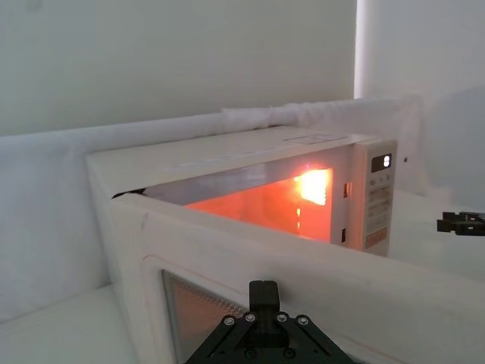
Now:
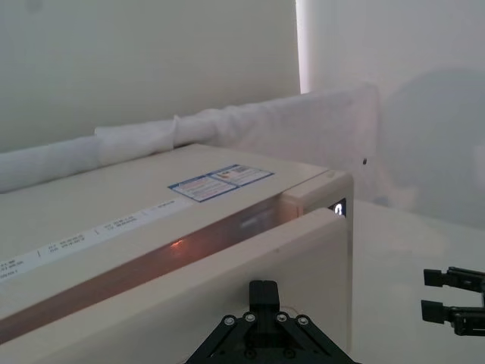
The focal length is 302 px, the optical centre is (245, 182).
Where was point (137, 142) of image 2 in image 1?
[247, 120]
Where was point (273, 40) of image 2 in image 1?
[336, 55]
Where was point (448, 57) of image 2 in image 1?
out of view
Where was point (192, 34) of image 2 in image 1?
[279, 49]
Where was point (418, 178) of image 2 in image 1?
[453, 177]
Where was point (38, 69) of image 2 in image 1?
[184, 68]
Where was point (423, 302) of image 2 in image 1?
[438, 220]
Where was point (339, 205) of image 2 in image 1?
[387, 157]
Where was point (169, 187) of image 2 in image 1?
[284, 140]
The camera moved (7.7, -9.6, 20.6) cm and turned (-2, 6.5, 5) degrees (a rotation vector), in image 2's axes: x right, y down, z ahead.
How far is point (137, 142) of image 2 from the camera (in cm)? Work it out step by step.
In image 1: (247, 120)
Lens distortion: small
Without the rotation = (247, 120) rotated by (2, -6.5, -5) degrees = (207, 110)
Parallax in x = 207 − 137 = 70 px
Pixels from centre = 207 − 245 = -38 px
Depth = (focal length × move right − pixels from centre × move ahead) ÷ parallax = (302 × 7.7 − (-38) × 20.6) ÷ 70 = (2325.4 − (-782.8)) ÷ 70 = 3108.2 ÷ 70 = 44.4 cm
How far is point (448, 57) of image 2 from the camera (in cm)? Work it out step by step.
In image 1: out of view, so can't triangulate
Depth ≈ 71.9 cm
